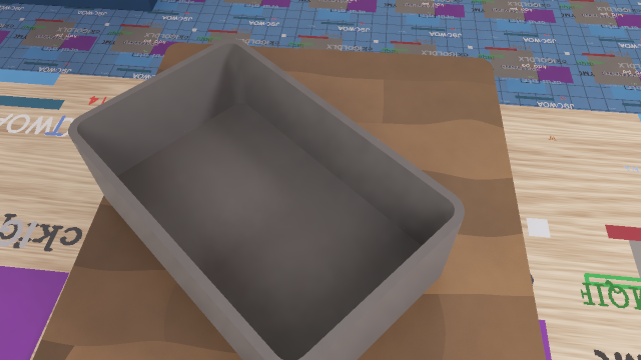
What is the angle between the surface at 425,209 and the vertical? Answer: Around 0°
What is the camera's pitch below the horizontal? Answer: Around 52°
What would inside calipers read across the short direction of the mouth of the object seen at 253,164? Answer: Around 14 cm
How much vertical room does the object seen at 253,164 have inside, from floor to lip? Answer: Around 7 cm
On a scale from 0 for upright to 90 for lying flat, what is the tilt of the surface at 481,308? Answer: Around 90°
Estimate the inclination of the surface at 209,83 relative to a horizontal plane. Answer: Around 90°
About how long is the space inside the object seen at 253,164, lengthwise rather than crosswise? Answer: Around 24 cm
